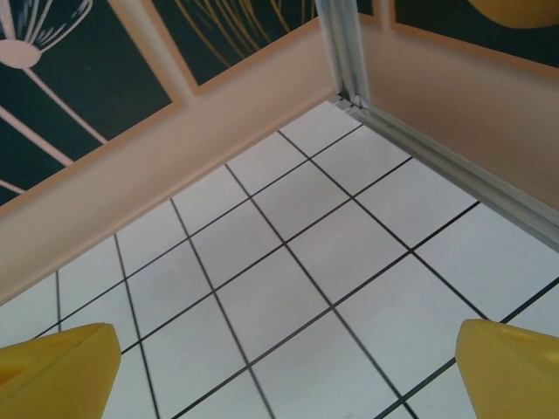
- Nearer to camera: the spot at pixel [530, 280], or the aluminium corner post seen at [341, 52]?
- The spot at pixel [530, 280].
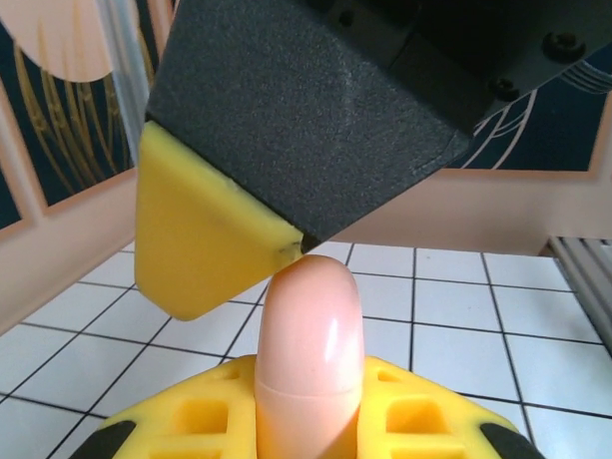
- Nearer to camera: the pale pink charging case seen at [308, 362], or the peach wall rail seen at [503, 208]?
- The pale pink charging case.
